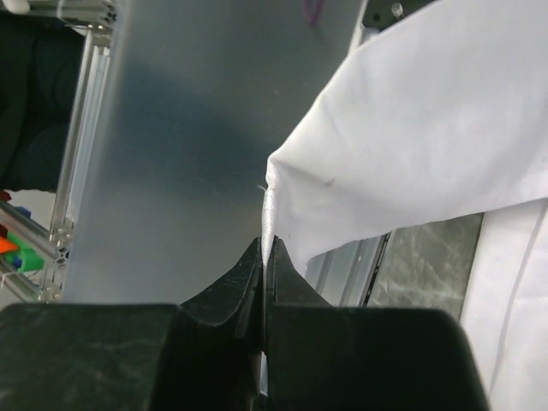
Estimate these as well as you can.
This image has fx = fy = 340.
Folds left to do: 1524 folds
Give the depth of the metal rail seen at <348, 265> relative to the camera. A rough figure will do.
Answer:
343 mm
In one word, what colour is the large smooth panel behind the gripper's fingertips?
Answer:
Grey
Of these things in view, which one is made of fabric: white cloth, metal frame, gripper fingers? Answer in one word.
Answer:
Cloth
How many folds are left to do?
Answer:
There are 1524 folds left to do.
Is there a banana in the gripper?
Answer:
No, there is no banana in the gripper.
